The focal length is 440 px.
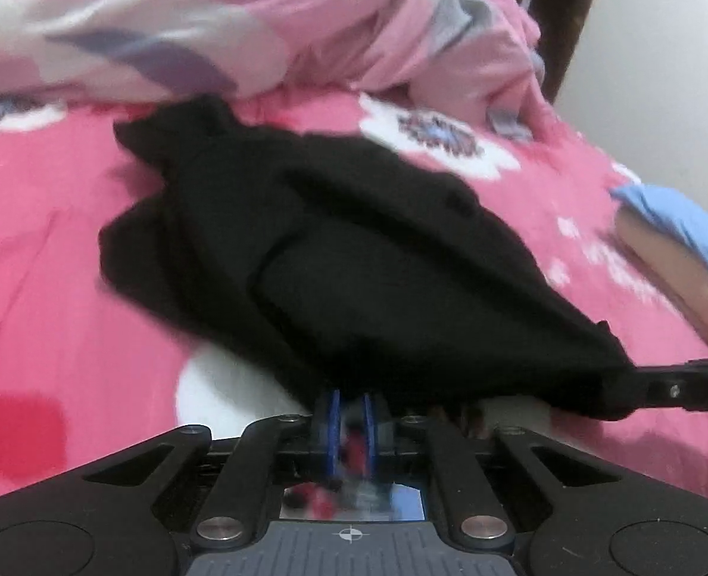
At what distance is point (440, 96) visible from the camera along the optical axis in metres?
0.65

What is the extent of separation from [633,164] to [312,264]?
1.89m

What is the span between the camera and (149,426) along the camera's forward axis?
167 mm

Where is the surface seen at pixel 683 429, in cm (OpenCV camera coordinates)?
(22.5, 9.5, 23.4)

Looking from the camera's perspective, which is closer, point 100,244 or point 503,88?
point 100,244

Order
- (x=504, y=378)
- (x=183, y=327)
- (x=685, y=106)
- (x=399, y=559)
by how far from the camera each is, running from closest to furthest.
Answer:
(x=399, y=559), (x=504, y=378), (x=183, y=327), (x=685, y=106)

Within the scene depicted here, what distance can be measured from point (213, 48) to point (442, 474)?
1.551 feet

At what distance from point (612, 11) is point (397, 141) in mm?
1889

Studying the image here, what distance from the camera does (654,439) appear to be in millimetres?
221

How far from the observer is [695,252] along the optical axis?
34.8 cm

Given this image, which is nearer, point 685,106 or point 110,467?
point 110,467

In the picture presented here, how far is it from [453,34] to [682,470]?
62.0 cm

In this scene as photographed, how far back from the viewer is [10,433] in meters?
0.14

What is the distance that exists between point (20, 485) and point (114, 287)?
0.12 metres

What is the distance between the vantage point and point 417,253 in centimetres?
18.2

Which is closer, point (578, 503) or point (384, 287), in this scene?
point (578, 503)

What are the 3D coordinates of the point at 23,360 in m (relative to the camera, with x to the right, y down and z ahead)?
(-0.155, 0.033, 0.167)

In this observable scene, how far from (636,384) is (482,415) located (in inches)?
3.25

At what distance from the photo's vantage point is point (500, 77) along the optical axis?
2.065ft

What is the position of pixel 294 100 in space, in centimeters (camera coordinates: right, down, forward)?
(-8.0, -25.2, 56.3)

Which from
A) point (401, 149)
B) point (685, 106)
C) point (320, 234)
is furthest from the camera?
point (685, 106)

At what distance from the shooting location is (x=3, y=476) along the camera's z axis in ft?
0.41

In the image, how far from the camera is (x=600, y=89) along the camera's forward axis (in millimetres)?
1691
